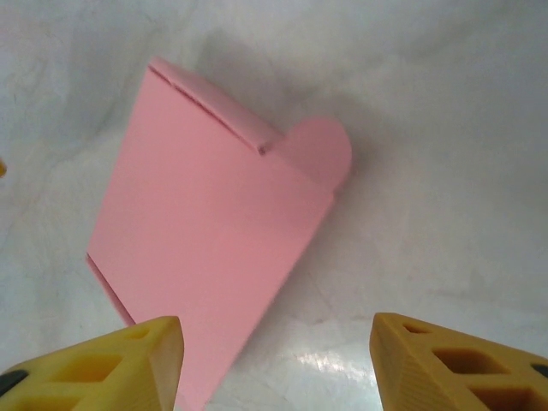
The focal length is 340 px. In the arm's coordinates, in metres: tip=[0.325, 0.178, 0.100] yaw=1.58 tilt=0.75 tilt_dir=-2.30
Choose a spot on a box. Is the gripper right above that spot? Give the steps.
Box: at (205, 247)
Going straight down, the gripper lands at: (375, 279)
Gap right in the image: about -0.075 m
Gap up in the image: about 0.016 m
Image right, in the arm's axes = (cos(yaw), sin(yaw)) = (cos(1.58), sin(1.58)) = (-0.009, 1.000)
Image up, in the arm's axes = (-sin(yaw), cos(yaw)) = (-1.000, -0.009)
Move = gap right * image right + gap up * image up = -0.075 * (-0.009, 1.000) + 0.016 * (-1.000, -0.009) = (-0.015, -0.075) m
Goal = tip + move = (0.325, 0.178) + (-0.015, -0.075) = (0.310, 0.103) m
Length of the move = sqrt((-0.015)^2 + (-0.075)^2) = 0.076 m
Lined up (within 0.02 m)? 0.076 >= 0.02, so no
